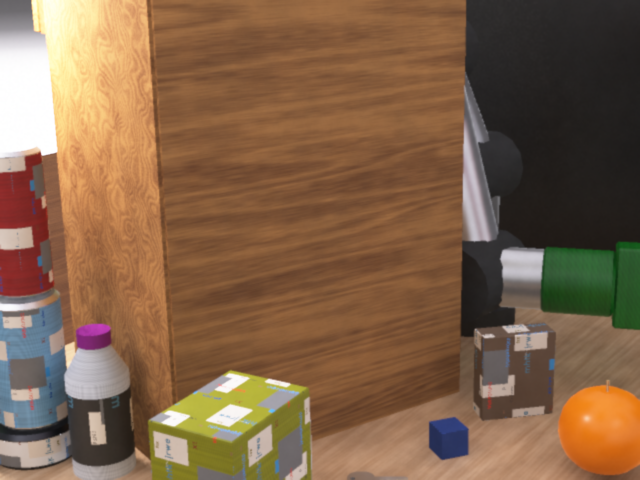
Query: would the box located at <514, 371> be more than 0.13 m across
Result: No.
